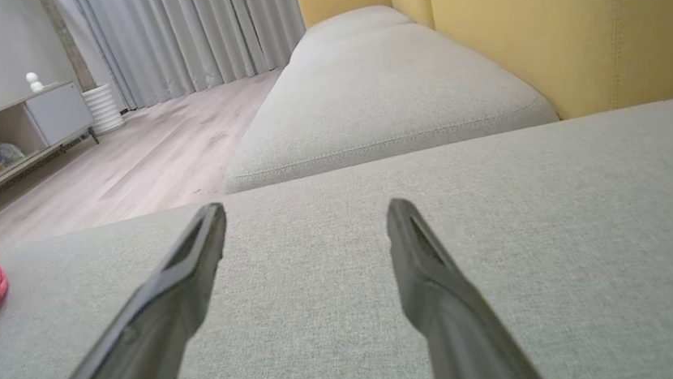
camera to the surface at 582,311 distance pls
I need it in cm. 23.3 centimeters from the camera.
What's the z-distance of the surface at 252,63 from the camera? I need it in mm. About 3769 millimeters from the camera.
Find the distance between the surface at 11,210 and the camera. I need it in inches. Depth: 79.6 inches.
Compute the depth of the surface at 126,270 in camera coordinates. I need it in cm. It's 38.5 centimeters away.
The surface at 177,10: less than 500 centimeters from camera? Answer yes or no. yes
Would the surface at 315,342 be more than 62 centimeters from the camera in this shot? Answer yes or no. no
